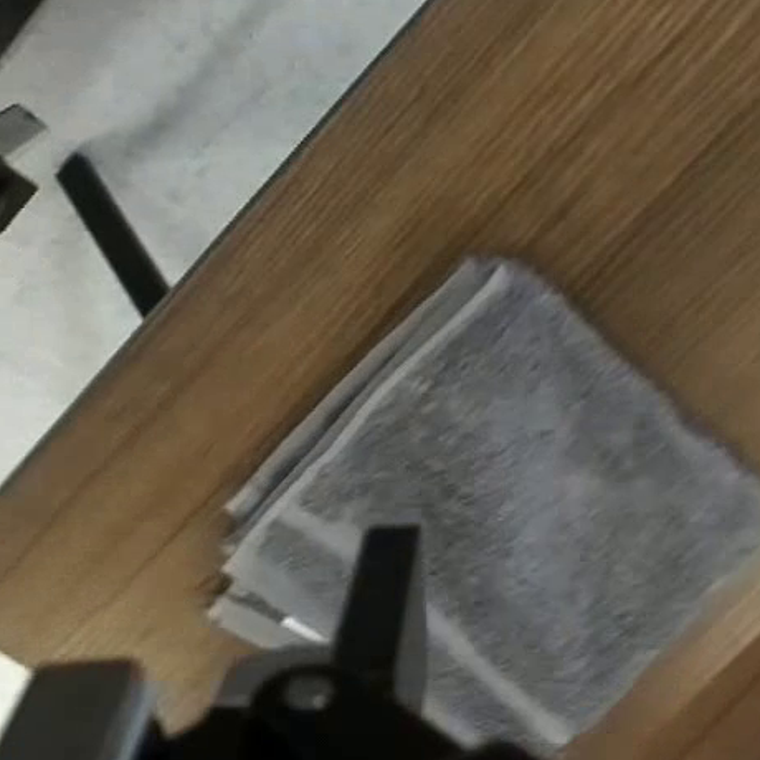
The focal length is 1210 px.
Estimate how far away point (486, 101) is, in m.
0.42
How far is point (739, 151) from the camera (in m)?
0.44
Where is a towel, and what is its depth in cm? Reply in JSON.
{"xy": [491, 435], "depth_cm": 44.8}
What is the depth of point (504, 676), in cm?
48.8
